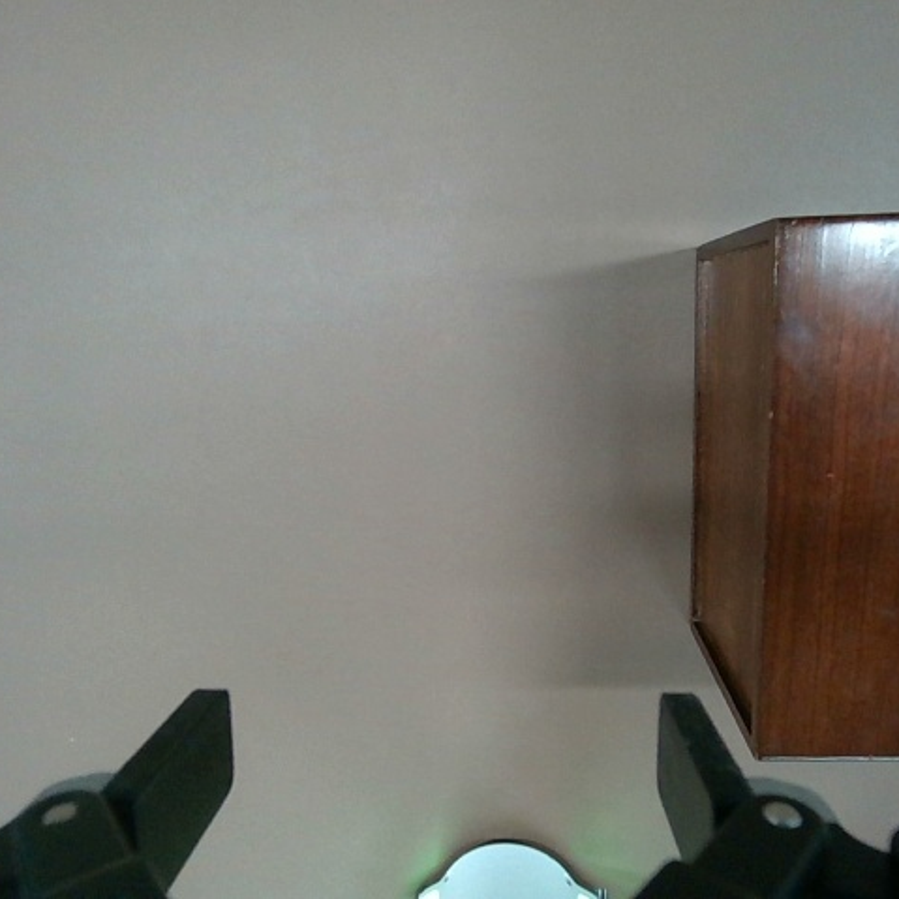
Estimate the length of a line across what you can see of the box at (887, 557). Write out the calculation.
Physical size ≈ 33.9 cm
Edges: (887, 216), (887, 755)
Size in pixels = 755 - 216 = 539 px
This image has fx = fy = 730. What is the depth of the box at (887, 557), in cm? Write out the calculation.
Depth = focal length × physical size / size in pixels = 730 × 33.9 / 539 = 45.9 cm
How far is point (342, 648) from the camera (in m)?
0.71
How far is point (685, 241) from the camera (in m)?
0.62
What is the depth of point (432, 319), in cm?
64.5
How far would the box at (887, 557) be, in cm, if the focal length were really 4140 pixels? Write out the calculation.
Depth = focal length × physical size / size in pixels = 4140 × 33.9 / 539 = 260.4 cm
